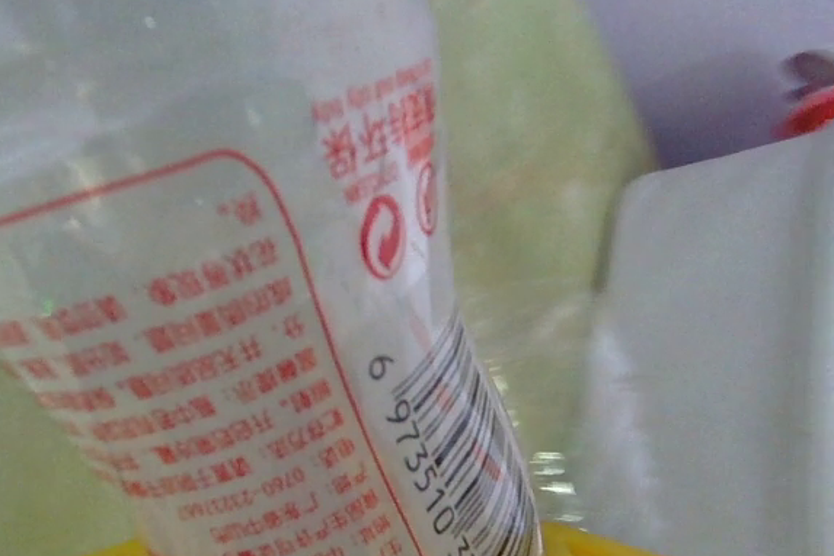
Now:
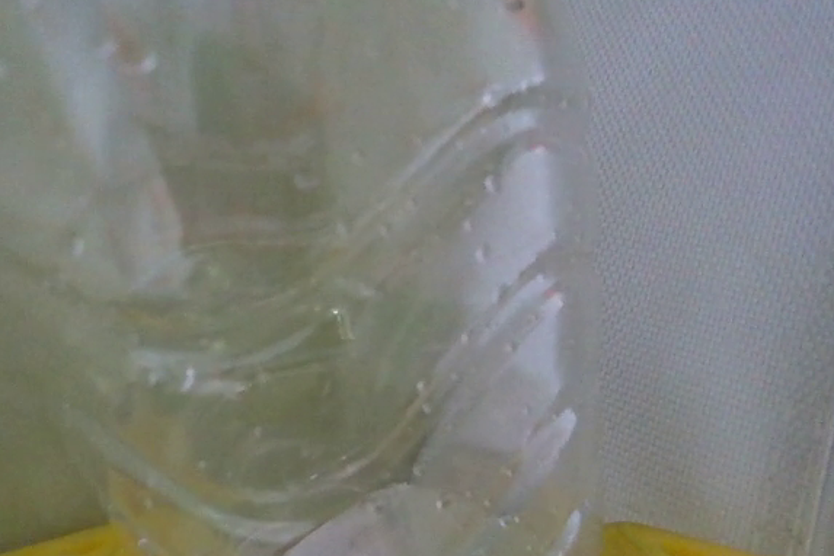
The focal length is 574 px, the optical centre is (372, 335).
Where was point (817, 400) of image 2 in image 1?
[774, 469]
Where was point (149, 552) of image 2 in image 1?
moved
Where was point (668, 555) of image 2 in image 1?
on the gripper
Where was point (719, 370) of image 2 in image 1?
[726, 459]
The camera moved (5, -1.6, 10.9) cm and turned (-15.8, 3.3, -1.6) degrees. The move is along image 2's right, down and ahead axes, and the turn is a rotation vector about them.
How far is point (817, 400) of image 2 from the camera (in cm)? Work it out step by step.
In image 1: (774, 469)
Lens distortion: small
Corrected for the turn = (774, 469) rotated by (15.8, -3.3, 1.6) degrees = (715, 316)
Parallax in x = 715 - 817 = -102 px
Pixels from centre = 715 - 372 = 343 px
Depth = (focal length × move right - pixels from centre × move ahead) / parallax = (574 × 5 - 343 × 10.9) / (-102) = (2870 - 3738.7) / (-102) = -868.7 / (-102) = 8.5 cm
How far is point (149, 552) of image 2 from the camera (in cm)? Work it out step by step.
In image 1: it moved, so can't triangulate
Depth ≈ 8.6 cm
